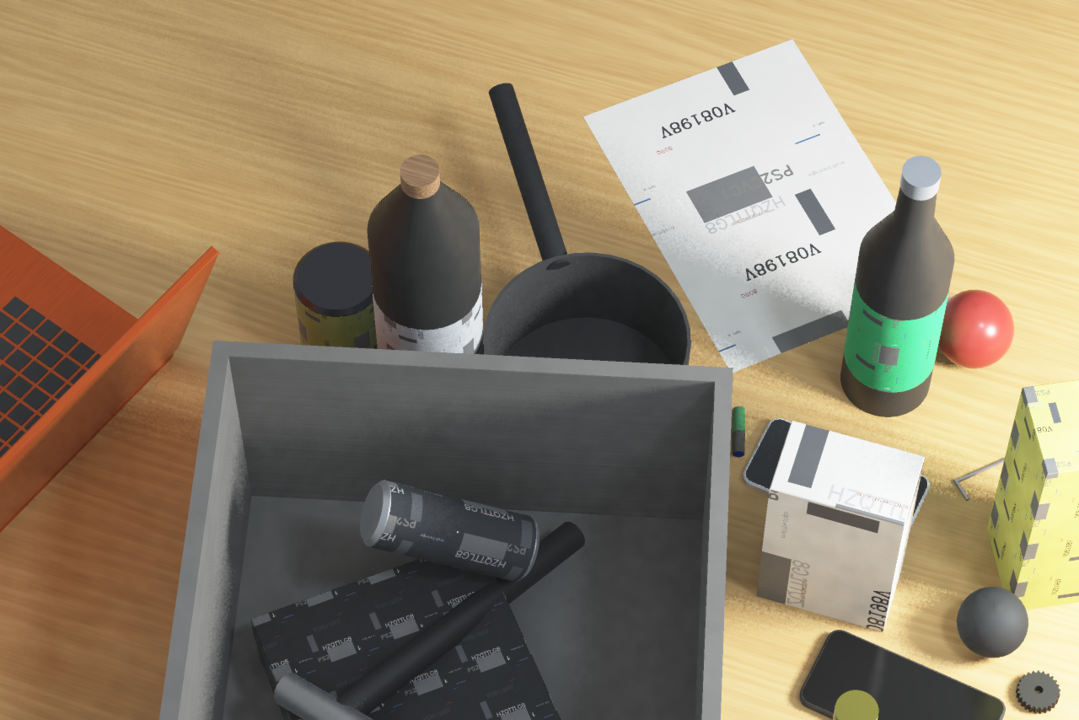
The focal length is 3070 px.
How far does the can at <335, 297> lie from the point of view of this shot? Tell me briefly.

Depth: 2.5 metres.

How far does the phone at <891, 685> lie from the point of view of this shot? Tell me briefly.

Depth: 2.4 metres.

How far does the bottle at <899, 300> lie from the point of view of this shot? Tell me briefly.

Depth: 2.4 metres.

How far does the spot at pixel <470, 567> lie from the point of view of this shot? Tell me briefly.

Depth: 2.4 metres.

How far does the spot at pixel <40, 440> lie from the point of view of this shot? Tell me briefly.

Depth: 2.3 metres.

How far does the spot at pixel <652, 29> lie from the point of view of this shot? Tell me briefly.

Depth: 2.8 metres.

